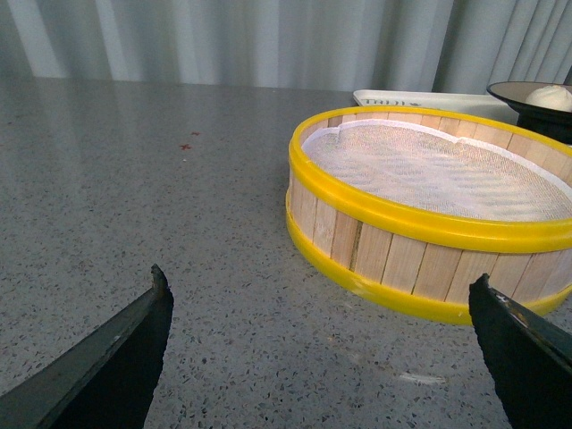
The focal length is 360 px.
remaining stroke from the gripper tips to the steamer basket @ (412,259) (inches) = 3.0
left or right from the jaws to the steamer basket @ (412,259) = right
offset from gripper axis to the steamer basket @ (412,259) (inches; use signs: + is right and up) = [2.3, -1.8]
